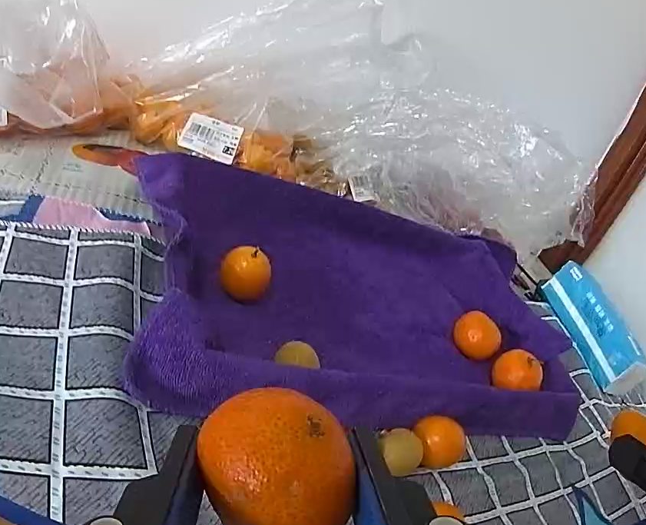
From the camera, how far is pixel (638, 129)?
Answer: I'd say 643 mm.
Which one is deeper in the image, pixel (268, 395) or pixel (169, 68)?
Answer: Pixel (169, 68) is more distant.
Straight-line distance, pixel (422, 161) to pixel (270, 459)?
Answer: Somewhere around 417 mm.
